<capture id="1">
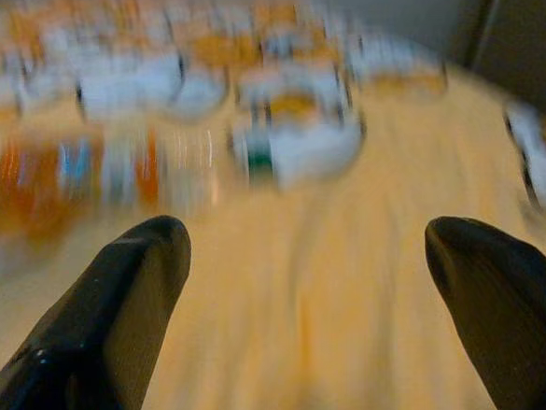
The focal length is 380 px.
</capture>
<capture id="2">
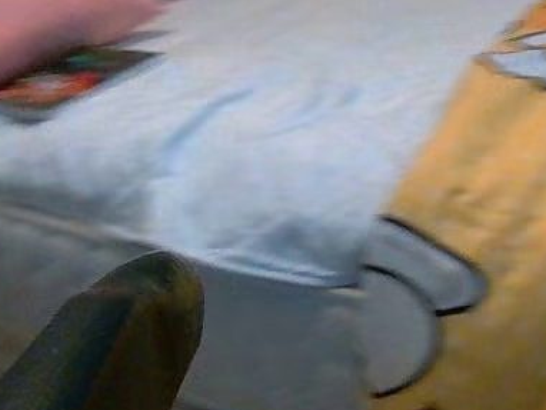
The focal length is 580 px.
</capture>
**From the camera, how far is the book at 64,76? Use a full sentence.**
The range from the camera to the book at 64,76 is 33.2 inches.

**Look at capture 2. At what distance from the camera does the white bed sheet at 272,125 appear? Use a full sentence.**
The white bed sheet at 272,125 has a depth from the camera of 24.4 inches.

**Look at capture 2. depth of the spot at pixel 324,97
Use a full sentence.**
The camera depth at the spot at pixel 324,97 is 25.8 inches.

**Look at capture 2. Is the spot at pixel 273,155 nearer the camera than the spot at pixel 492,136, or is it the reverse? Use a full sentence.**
Of the two, the spot at pixel 273,155 and the spot at pixel 492,136, the one nearest the camera is the spot at pixel 492,136.

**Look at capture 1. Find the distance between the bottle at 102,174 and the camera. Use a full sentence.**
The bottle at 102,174 lies at roughly 11.3 inches from the camera.

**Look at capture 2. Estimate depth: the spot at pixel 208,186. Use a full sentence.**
The range from the camera to the spot at pixel 208,186 is 22.6 inches.

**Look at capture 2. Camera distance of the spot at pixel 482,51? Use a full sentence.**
The spot at pixel 482,51 has a depth from the camera of 27.0 inches.

